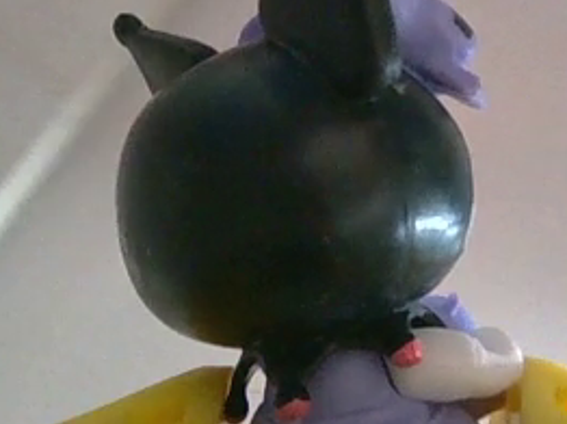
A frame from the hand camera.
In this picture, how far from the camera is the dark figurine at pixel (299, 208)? Roughly 7.9 centimeters from the viewpoint.
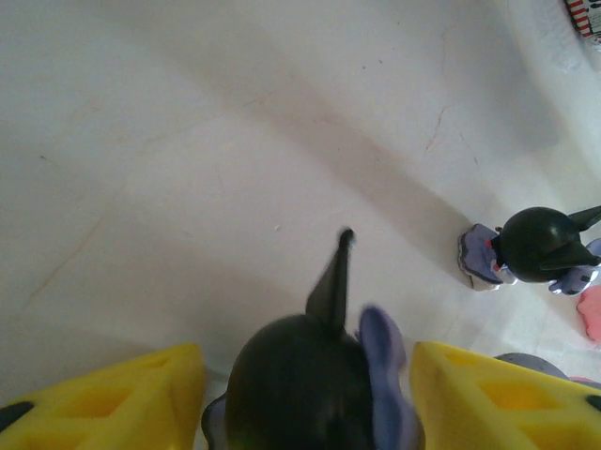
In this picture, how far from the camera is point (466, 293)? Roughly 17.9 centimeters from the viewpoint.
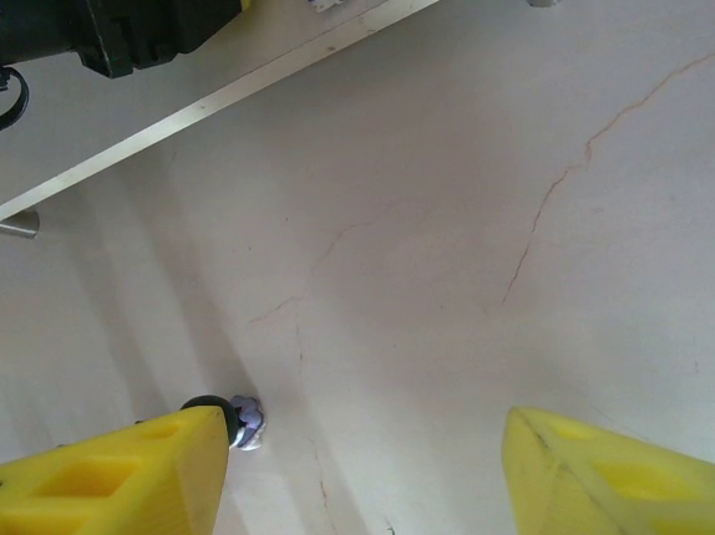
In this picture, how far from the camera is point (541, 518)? Roughly 7.7 centimeters from the viewpoint.
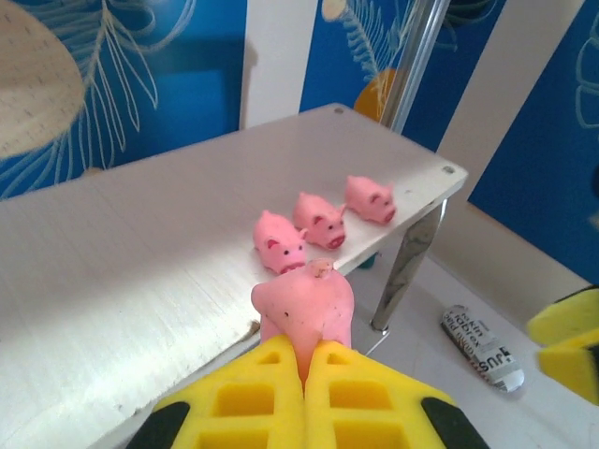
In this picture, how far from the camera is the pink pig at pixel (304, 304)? Roughly 9.4 centimeters from the viewpoint.
